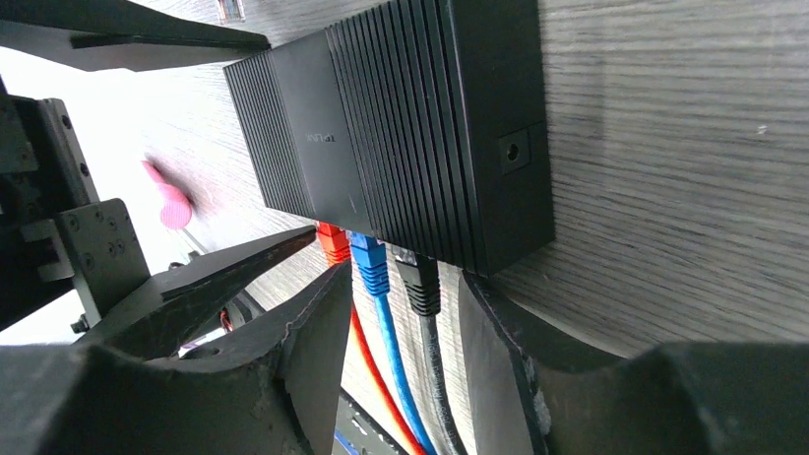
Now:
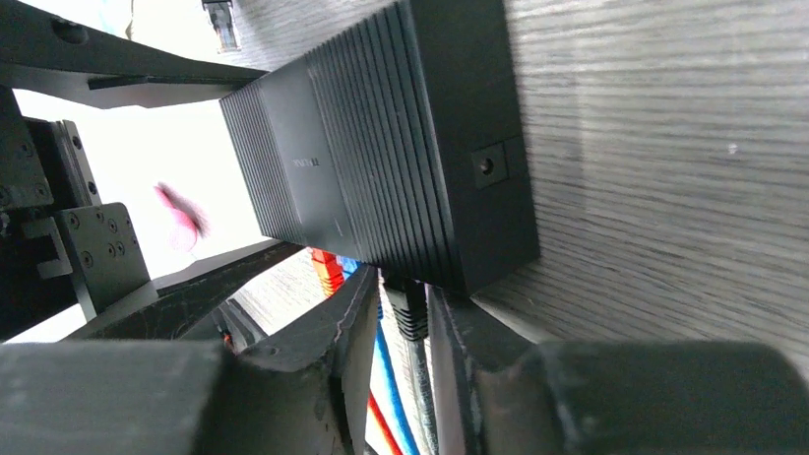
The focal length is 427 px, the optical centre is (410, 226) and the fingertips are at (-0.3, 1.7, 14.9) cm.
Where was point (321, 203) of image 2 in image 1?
[334, 179]
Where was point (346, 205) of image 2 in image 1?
[363, 182]
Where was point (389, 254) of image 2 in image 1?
[406, 233]
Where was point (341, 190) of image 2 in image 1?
[357, 168]
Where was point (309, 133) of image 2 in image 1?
[325, 109]
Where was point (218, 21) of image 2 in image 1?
out of view
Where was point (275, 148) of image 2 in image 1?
[285, 120]
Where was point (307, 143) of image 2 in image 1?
[323, 118]
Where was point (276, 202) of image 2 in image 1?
[283, 174]
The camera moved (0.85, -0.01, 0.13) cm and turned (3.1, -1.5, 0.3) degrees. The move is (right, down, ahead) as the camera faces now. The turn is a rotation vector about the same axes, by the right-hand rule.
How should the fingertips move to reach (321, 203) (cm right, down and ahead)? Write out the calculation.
Same point in image 1: (334, 179)
Lens distortion: small
With the camera's turn undone = (334, 179) rotated by (-3.1, 1.5, -0.3) degrees = (346, 203)
Shift in x = 346 - 321 = 25 px
Pixels from centre = 346 - 410 = -64 px
Depth = (focal length * move right - pixels from centre * move ahead) / shift = (427 * 0.85 - (-64) * 0.13) / 25 = (362.95 - (-8.32)) / 25 = 371.27 / 25 = 14.9 cm
Right of the camera = (x - centre x) * depth / focal length = (321 - 410) * 14.9 / 427 = -3.1 cm
Down from the camera = (y - centre y) * depth / focal length = (203 - 226) * 14.9 / 427 = -0.8 cm
Offset = (right, down, depth) - fingertips = (-3.1, -0.8, 14.9) - (-0.3, 1.7, 14.9) = (-2.8, -2.5, 0.0) cm
Is that point where the fingertips would close? no
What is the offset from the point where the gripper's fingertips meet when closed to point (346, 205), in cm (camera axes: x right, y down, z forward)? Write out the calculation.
Same point in image 1: (363, 182)
Lens distortion: small
With the camera's turn undone = (363, 182) rotated by (-3.1, 1.5, -0.3) degrees = (374, 206)
Shift in x = 374 - 346 = 28 px
Pixels from centre = 374 - 410 = -36 px
Depth = (focal length * move right - pixels from centre * move ahead) / shift = (427 * 0.85 - (-36) * 0.13) / 28 = (362.95 - (-4.68)) / 28 = 367.63 / 28 = 13.1 cm
Right of the camera = (x - centre x) * depth / focal length = (346 - 410) * 13.1 / 427 = -2.0 cm
Down from the camera = (y - centre y) * depth / focal length = (205 - 226) * 13.1 / 427 = -0.6 cm
Offset = (right, down, depth) - fingertips = (-2.0, -0.6, 13.1) - (-0.3, 1.7, 14.9) = (-1.7, -2.3, -1.8) cm
Is that point where the fingertips would close? no
